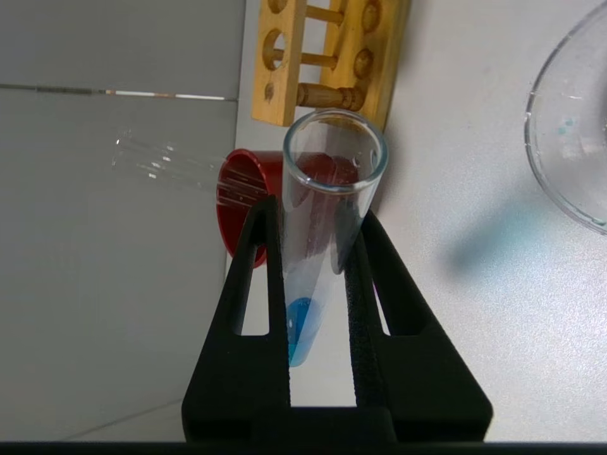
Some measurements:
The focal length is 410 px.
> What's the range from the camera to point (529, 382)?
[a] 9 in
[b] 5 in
a
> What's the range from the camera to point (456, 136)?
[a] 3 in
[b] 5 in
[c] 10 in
c
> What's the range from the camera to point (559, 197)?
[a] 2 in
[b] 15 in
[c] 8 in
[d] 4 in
c
